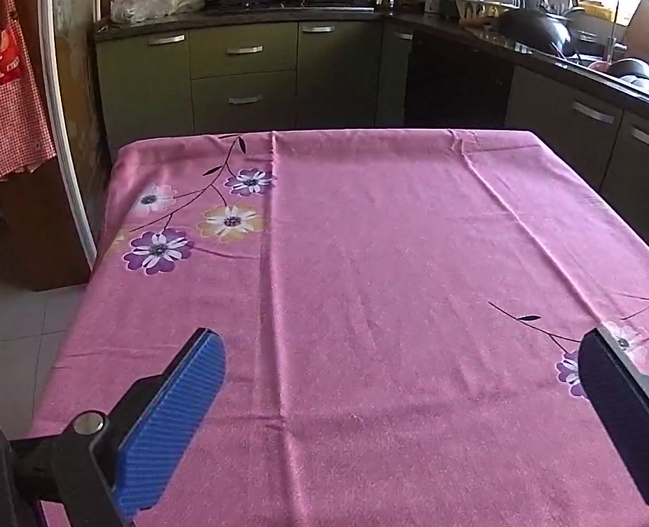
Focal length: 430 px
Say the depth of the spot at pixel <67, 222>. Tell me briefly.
That's 122.3 centimetres.
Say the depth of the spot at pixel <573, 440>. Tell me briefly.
That's 23.4 centimetres.
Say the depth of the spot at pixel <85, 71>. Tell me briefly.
That's 134.7 centimetres.
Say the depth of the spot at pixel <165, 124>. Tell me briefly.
That's 169.0 centimetres.
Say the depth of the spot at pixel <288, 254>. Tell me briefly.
That's 40.3 centimetres.
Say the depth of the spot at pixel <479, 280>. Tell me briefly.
That's 36.8 centimetres.
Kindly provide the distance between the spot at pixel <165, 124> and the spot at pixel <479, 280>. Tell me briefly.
166.7 centimetres or so.
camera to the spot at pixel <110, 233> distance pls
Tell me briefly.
Somewhere near 45.3 centimetres.
